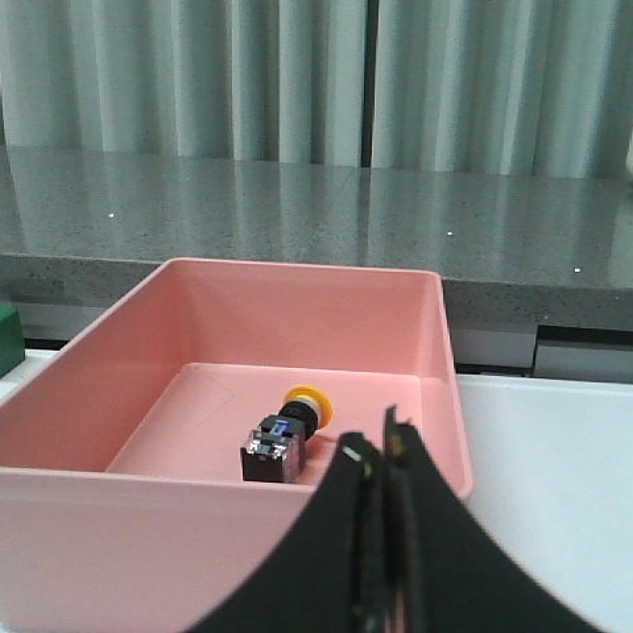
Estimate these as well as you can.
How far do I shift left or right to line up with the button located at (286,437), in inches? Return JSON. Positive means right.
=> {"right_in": -2.3}
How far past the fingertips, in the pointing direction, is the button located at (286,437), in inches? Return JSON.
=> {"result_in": 10.6}
